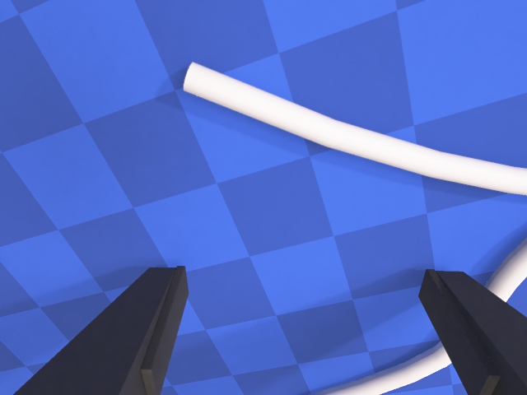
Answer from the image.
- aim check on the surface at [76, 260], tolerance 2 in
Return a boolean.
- false
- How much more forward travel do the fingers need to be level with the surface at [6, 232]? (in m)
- approx. 0.007 m
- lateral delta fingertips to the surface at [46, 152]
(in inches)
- 2.5 in left
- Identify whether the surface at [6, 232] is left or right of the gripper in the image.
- left
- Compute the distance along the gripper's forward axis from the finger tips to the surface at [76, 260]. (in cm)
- approx. 0.6 cm
